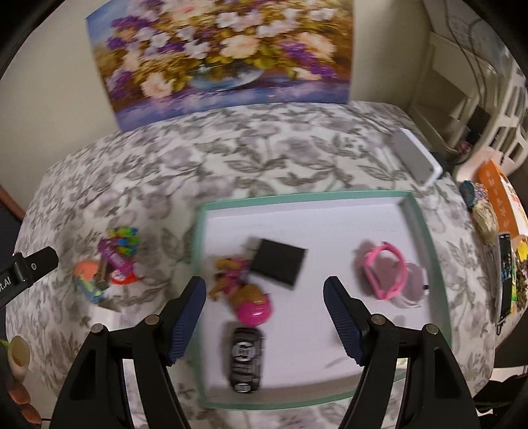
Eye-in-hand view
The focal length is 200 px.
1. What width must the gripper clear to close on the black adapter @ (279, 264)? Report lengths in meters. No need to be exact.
0.05
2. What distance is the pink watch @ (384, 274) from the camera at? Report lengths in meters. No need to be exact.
0.21
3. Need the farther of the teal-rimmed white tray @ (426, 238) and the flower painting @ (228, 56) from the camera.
flower painting
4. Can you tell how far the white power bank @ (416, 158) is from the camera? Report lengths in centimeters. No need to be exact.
26
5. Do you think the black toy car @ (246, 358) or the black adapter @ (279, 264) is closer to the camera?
black toy car
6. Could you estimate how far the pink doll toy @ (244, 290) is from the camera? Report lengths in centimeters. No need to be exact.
18
